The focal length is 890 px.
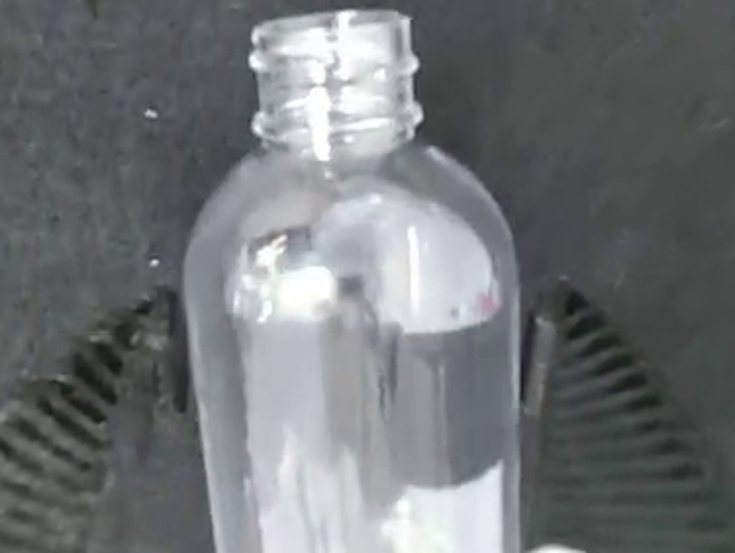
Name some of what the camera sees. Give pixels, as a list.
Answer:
- clear uncapped bottle (355, 346)

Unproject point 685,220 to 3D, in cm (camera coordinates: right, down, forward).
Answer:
(4.8, -0.9, 14.2)

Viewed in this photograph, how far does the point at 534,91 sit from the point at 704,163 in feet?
0.096

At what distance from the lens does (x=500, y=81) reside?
0.129 meters

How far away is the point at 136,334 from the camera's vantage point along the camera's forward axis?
11.4cm

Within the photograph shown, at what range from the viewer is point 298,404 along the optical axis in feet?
0.381

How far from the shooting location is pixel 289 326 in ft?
0.376

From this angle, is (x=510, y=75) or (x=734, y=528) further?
(x=510, y=75)

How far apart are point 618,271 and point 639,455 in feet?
0.157

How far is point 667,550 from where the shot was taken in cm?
8.9

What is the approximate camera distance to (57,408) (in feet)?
0.336

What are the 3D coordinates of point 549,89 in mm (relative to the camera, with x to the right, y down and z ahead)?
(26, -27, 131)

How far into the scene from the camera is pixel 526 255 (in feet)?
0.456

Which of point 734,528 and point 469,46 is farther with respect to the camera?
point 469,46

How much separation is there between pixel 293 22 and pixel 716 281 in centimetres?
7.9

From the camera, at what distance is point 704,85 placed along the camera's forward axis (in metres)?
0.135

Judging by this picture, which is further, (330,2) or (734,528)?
(330,2)

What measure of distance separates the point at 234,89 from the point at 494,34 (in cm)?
3.8
